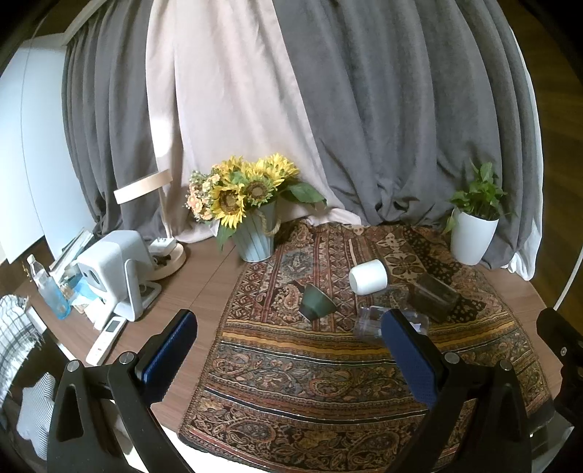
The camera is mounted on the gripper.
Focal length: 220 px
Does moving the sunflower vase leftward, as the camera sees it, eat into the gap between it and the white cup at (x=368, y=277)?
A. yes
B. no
B
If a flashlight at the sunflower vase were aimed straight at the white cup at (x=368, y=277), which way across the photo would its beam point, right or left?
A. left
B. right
B
